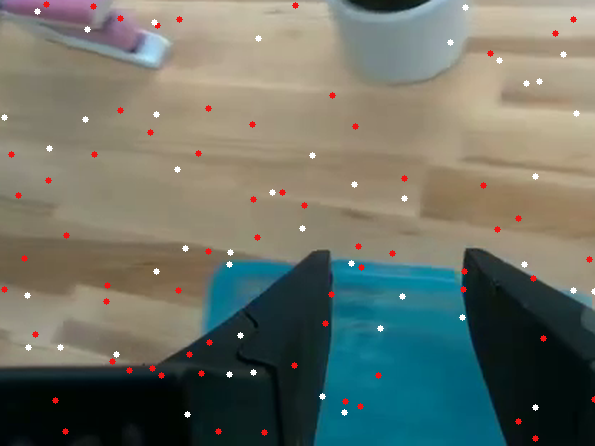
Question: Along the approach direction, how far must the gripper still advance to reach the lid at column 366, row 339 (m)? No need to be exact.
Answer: approx. 0.15 m

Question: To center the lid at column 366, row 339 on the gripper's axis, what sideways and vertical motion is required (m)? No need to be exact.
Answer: left 0.01 m, then down 0.14 m

